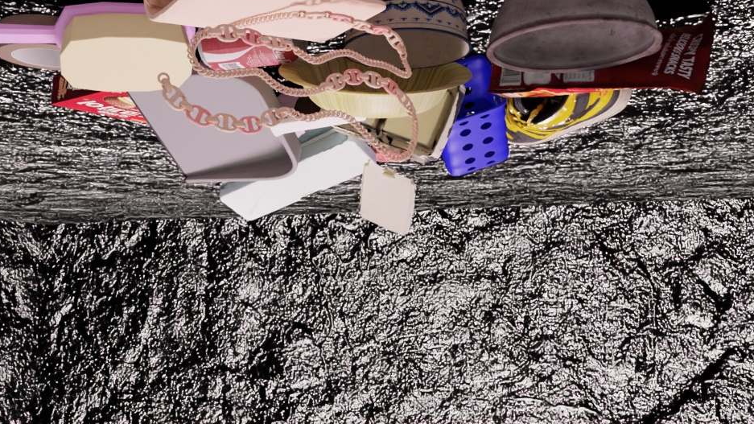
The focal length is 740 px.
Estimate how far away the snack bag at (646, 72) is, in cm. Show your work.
Opposite edges: (489, 89), (713, 39)
True span ≈ 22.8 cm
Span in pixels = √((713 − 489)² + (89 − 39)²) = 230 px
Distance = focal length × true span / span in pixels = 740 × 22.8 / 230 = 73.4 cm
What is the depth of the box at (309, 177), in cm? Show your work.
Opposite edges: (220, 201), (362, 140)
True span ≈ 19.1 cm
Span in pixels = √((362 − 220)² + (201 − 140)²) = 155 px
Distance = focal length × true span / span in pixels = 740 × 19.1 / 155 = 91.2 cm
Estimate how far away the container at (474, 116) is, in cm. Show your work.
Opposite edges: (470, 55), (476, 170)
True span ≈ 13.7 cm
Span in pixels = √((476 − 470)² + (170 − 55)²) = 115 px
Distance = focal length × true span / span in pixels = 740 × 13.7 / 115 = 88.2 cm
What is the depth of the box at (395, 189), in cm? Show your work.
Opposite edges: (454, 88), (392, 231)
True span ≈ 17.4 cm
Span in pixels = √((454 − 392)² + (231 − 88)²) = 156 px
Distance = focal length × true span / span in pixels = 740 × 17.4 / 156 = 82.5 cm
